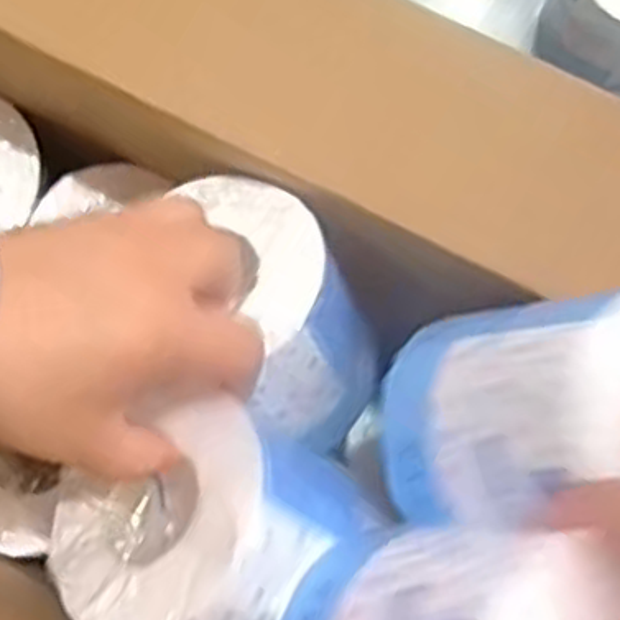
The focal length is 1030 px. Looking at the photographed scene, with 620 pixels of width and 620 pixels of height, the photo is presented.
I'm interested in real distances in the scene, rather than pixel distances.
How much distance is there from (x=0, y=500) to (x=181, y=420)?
152 millimetres

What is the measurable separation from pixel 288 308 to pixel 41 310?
0.373 ft

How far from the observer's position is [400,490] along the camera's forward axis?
408 mm

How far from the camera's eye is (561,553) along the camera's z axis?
31.9 centimetres

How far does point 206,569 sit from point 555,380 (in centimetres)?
13.5

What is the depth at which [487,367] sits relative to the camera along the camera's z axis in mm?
376

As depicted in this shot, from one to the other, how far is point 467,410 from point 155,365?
113 mm

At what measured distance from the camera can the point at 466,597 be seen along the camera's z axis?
0.316m

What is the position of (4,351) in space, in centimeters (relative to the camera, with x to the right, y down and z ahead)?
(-9.8, 1.3, 32.4)

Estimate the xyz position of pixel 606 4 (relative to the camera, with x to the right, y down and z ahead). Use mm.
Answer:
(197, -206, 694)

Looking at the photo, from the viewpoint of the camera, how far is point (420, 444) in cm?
40.1

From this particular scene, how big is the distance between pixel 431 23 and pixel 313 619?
26.2 centimetres

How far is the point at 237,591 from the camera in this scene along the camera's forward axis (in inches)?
14.40

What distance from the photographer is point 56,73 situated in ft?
1.509

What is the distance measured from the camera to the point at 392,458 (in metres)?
0.412

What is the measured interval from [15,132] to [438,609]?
34.3cm

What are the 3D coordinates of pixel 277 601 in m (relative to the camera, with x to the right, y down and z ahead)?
(-0.013, 0.104, 0.381)

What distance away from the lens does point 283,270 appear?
0.419 m
